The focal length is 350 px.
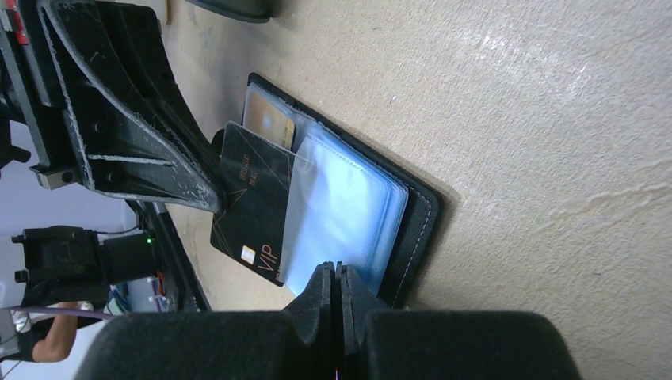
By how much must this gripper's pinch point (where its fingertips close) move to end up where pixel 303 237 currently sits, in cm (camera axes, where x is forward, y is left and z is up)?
(2.9, 1.8, 0.4)

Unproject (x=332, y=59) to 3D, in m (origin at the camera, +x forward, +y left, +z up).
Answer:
(0.159, 0.005, 0.062)

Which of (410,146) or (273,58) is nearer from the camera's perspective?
(410,146)

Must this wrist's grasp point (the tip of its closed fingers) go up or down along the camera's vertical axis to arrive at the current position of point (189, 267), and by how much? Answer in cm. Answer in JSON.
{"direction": "down", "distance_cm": 6.1}

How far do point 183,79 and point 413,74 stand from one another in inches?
11.00

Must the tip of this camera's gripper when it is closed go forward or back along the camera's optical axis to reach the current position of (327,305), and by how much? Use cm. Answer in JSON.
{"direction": "back", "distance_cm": 5.6}

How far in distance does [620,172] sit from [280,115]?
0.150 metres

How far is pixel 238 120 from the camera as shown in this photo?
0.244m

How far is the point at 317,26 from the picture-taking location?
0.164 m

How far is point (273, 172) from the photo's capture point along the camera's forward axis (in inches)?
6.91

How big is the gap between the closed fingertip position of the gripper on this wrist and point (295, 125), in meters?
0.072

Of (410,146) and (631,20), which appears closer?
(631,20)

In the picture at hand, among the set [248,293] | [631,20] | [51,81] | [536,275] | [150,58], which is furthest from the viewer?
[248,293]

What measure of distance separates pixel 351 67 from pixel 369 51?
0.041 feet

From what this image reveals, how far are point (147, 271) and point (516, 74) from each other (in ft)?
1.625

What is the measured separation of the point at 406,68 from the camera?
127 mm

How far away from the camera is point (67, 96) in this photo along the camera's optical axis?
0.566ft

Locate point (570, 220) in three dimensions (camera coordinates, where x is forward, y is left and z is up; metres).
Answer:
(0.092, -0.061, -0.007)

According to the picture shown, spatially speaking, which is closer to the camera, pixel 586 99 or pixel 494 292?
pixel 586 99

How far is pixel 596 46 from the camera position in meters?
0.083

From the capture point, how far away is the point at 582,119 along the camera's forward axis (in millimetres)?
87

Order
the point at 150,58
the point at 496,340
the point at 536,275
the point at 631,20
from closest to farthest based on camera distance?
the point at 496,340 < the point at 631,20 < the point at 536,275 < the point at 150,58

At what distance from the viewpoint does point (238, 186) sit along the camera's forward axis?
18.5cm

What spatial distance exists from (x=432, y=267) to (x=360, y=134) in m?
0.063

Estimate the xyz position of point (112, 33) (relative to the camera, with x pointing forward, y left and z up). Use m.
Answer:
(0.182, 0.123, 0.086)

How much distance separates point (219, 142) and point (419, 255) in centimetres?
16.6

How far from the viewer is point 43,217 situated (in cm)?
65.6
